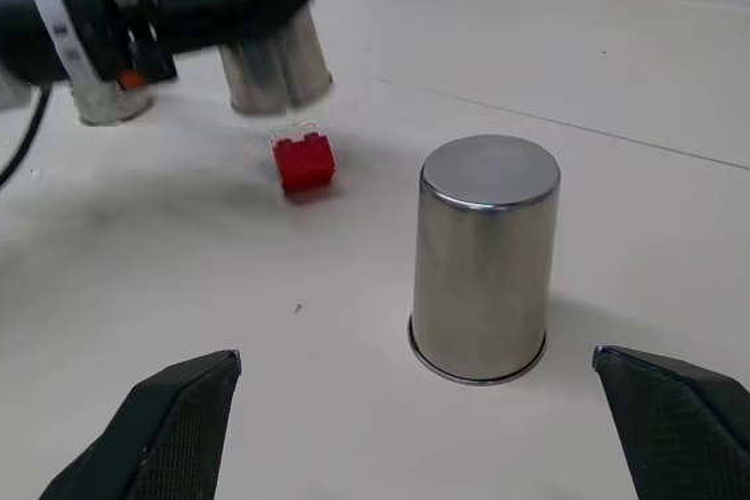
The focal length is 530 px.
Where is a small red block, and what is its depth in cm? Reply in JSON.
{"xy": [305, 162], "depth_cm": 30.3}
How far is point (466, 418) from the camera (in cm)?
20.3
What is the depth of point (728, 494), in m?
0.066
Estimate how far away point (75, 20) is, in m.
0.211
